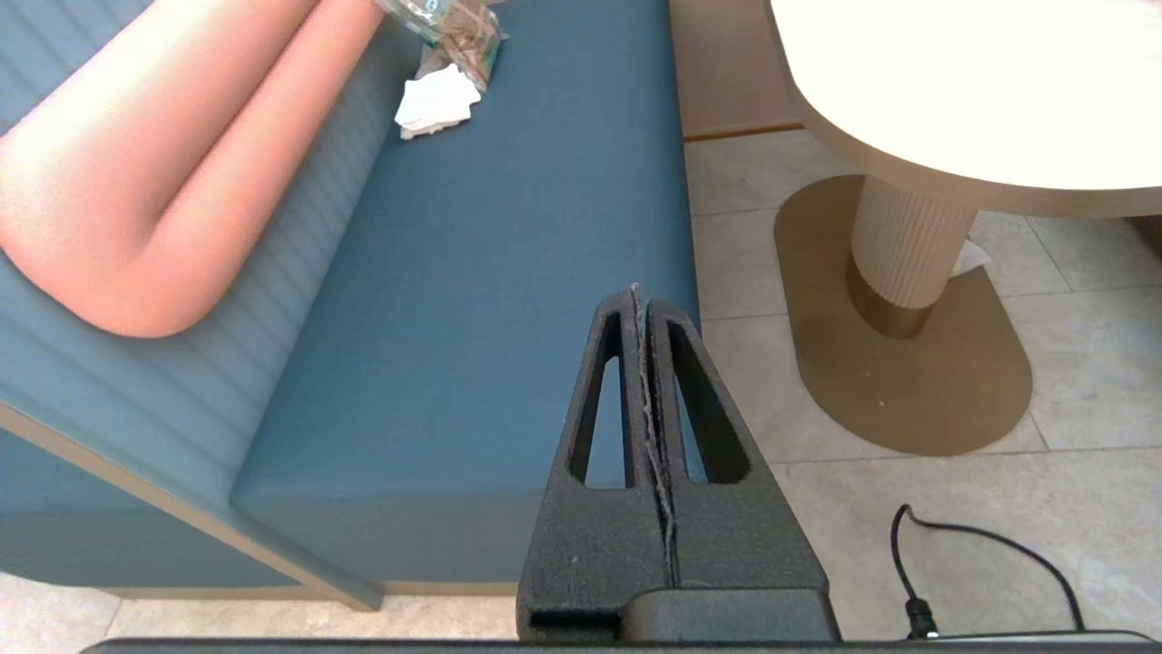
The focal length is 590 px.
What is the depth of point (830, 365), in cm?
106.4
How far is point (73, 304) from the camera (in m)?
0.54
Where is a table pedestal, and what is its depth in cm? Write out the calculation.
Location: (913, 361)
Endpoints: (796, 351), (990, 282)
Size in the image = sqrt((990 - 796)^2 + (351 - 282)^2) = 206 px
Real size ≈ 39.1 cm
Depth = focal length * real size / size in the image = 590 * 39.1 / 206 = 112.0 cm
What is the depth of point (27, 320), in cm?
51.7
